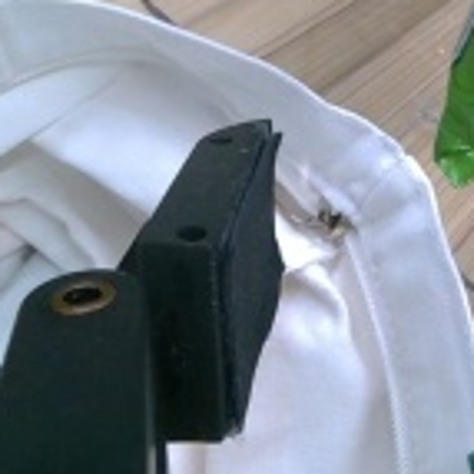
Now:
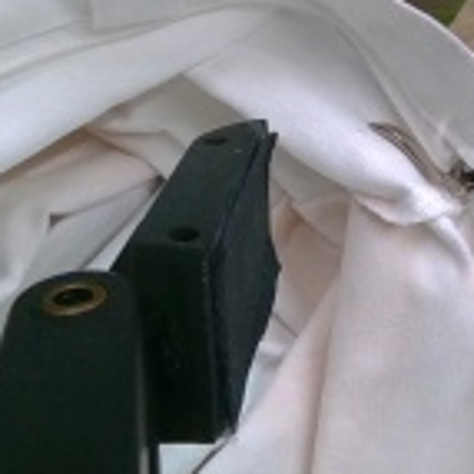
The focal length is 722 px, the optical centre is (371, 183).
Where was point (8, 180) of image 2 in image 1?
out of view
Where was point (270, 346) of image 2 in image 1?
hidden
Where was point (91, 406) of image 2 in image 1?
on the gripper
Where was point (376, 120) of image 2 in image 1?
hidden
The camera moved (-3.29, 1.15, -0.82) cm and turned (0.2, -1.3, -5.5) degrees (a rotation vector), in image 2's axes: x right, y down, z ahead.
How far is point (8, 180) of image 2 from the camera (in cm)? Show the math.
Match in image 1: out of view, so can't triangulate
Estimated depth: about 19.9 cm
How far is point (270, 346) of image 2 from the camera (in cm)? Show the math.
Match in image 1: hidden, so can't triangulate
Estimated depth: about 21.6 cm
